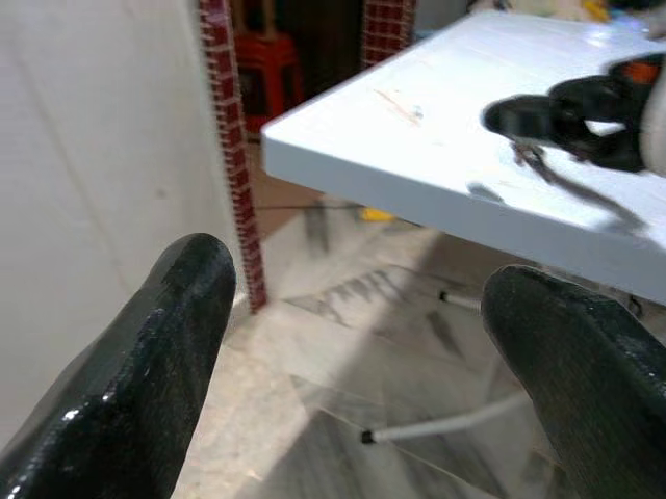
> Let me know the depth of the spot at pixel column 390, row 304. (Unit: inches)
about 46.6 in
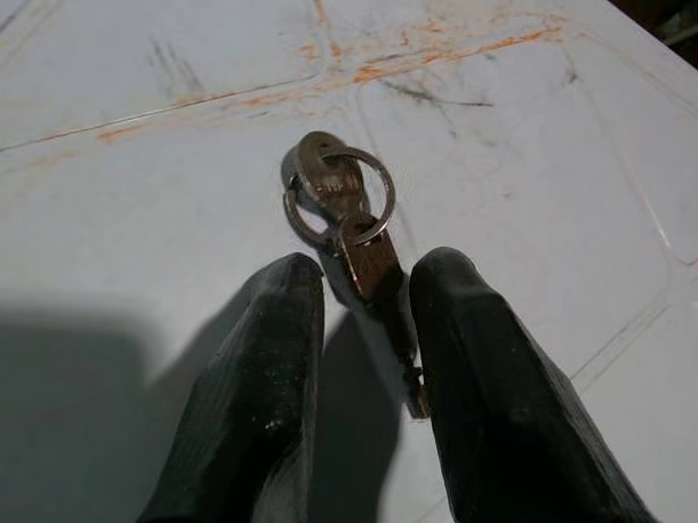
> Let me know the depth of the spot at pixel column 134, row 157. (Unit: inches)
about 3.8 in
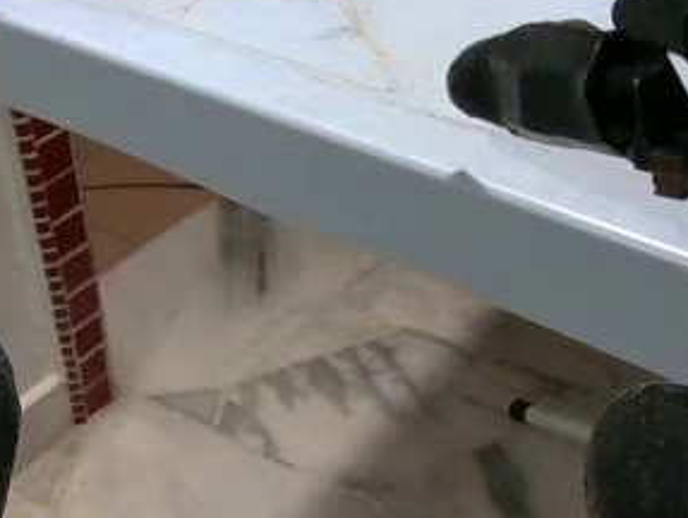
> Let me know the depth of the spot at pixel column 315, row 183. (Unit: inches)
about 12.9 in
